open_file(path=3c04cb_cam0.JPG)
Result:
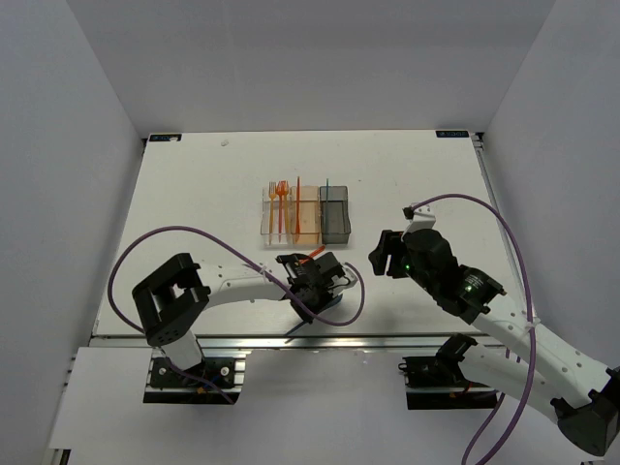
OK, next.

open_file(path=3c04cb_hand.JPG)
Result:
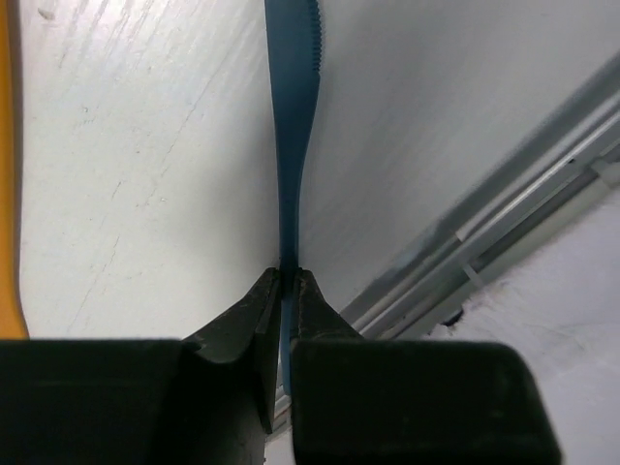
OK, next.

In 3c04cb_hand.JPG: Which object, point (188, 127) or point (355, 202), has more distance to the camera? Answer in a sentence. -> Of point (188, 127) and point (355, 202), the more remote from the camera is point (355, 202).
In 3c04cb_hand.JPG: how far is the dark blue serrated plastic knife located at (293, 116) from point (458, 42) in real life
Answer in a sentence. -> The segment joining point (458, 42) and the dark blue serrated plastic knife located at (293, 116) has a length of 0.050 m.
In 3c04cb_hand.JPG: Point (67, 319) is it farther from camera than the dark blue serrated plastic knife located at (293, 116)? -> Yes.
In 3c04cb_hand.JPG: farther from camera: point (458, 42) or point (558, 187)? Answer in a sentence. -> Measured from the camera, the farther of point (458, 42) and point (558, 187) is point (558, 187).
